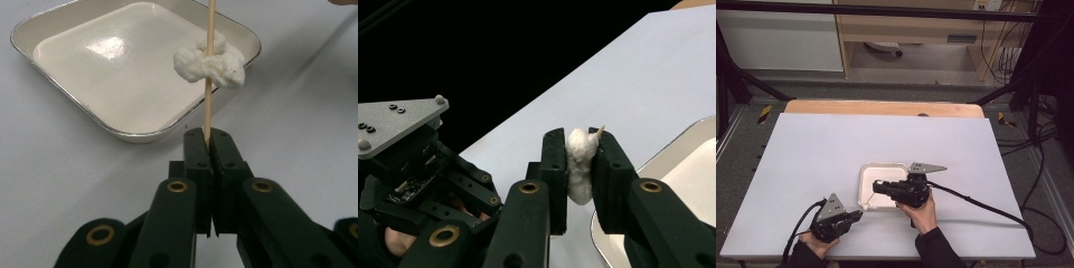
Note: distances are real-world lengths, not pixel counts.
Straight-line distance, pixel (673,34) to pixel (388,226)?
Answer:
approximately 17.6 inches
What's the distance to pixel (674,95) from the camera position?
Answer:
approximately 10.4 inches
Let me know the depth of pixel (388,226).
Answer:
approximately 7.5 inches
